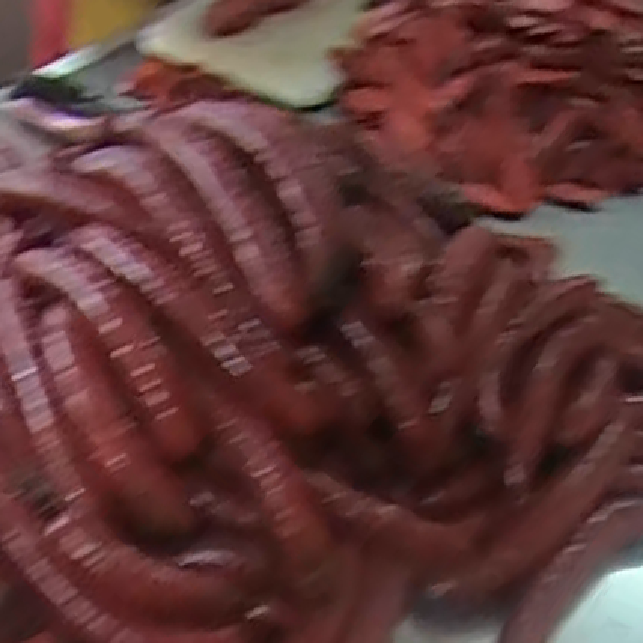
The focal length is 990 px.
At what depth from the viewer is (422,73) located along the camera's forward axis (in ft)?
4.14

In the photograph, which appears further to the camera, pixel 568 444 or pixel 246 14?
pixel 246 14

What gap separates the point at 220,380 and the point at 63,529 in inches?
5.93

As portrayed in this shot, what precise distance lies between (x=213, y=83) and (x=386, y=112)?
9.55 inches

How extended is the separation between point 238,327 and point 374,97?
60.1cm

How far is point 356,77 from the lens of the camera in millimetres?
1323

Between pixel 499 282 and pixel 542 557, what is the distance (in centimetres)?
24.1

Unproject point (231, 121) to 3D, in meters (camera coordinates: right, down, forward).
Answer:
(-0.076, -0.168, 0.837)

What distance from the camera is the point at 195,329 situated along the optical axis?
2.387 feet

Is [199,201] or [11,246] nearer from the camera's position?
[199,201]

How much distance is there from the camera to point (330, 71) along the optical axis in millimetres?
1379

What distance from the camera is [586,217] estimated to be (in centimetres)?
125.2

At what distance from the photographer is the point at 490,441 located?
2.656 ft

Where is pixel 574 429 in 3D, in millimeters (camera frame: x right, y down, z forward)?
(214, 92, 849)

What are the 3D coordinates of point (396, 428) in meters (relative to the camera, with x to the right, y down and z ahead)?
(0.059, 0.084, 0.784)

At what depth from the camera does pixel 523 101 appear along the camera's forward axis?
1.26 metres

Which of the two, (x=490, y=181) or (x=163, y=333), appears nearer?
(x=163, y=333)

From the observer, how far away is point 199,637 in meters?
0.66

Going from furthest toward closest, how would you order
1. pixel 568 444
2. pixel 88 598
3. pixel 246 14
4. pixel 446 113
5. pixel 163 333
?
pixel 246 14
pixel 446 113
pixel 568 444
pixel 163 333
pixel 88 598

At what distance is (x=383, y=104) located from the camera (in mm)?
1239

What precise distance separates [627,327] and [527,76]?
0.40 metres

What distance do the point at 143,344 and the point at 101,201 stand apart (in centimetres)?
16.6

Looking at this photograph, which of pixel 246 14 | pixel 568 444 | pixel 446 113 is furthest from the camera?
pixel 246 14
